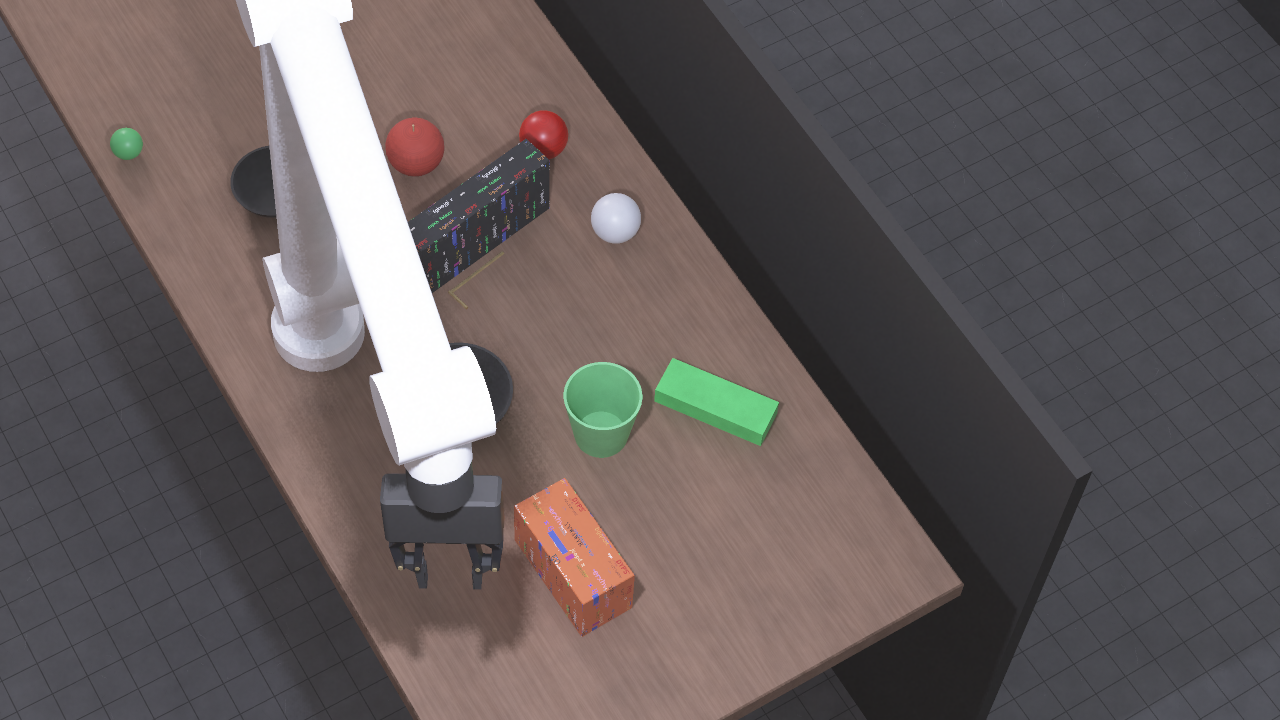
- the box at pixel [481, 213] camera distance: 2.55 m
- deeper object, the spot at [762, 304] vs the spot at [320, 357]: the spot at [762, 304]
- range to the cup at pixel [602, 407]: 2.51 m
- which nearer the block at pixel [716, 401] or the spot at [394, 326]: the spot at [394, 326]
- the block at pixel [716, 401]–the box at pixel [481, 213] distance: 0.33 m
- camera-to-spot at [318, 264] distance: 2.36 m
